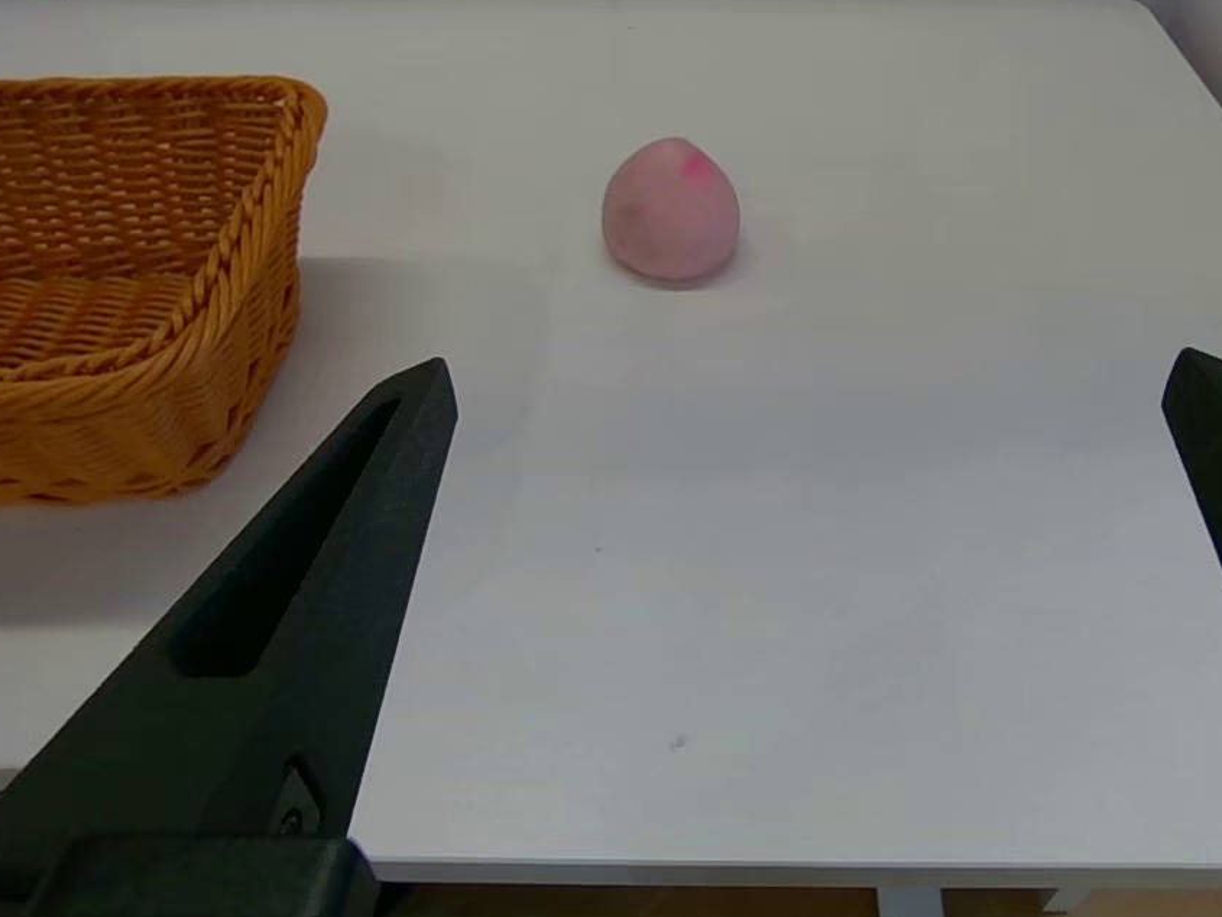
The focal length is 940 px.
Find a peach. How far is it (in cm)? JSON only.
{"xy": [670, 211], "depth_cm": 39.1}
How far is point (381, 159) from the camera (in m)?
0.49
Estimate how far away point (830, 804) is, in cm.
24.4
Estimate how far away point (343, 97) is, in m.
0.54
